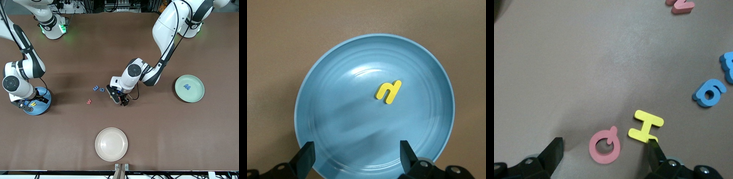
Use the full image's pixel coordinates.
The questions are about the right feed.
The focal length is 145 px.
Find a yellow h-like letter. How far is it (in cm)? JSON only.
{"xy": [646, 126], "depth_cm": 14.9}
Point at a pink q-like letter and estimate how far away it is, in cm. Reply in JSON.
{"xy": [604, 145], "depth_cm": 15.3}
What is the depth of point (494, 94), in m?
0.159
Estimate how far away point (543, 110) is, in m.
0.158
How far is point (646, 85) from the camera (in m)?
0.165
